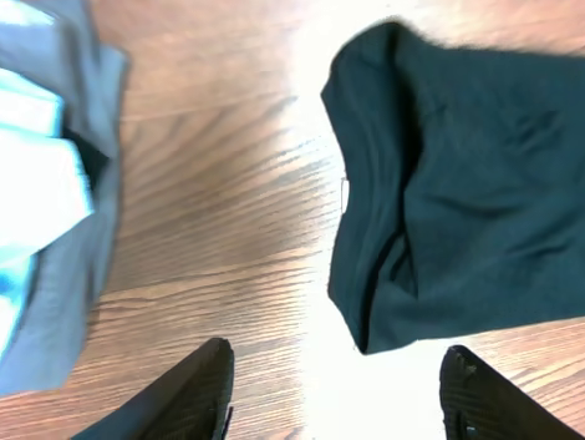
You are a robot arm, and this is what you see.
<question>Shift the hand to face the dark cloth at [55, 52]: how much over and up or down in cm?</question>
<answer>left by 16.3, up by 5.6</answer>
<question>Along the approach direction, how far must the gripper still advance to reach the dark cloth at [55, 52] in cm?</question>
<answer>17.7</answer>
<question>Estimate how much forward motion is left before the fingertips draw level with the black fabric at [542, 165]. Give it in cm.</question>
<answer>25.4</answer>
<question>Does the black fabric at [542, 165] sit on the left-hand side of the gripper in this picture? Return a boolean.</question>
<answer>false</answer>
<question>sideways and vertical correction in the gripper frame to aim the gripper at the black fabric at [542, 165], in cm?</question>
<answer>right by 17.1, down by 3.8</answer>
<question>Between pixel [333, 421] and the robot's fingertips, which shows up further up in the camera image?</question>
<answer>the robot's fingertips</answer>
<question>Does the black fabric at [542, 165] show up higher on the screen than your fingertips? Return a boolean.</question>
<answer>true</answer>
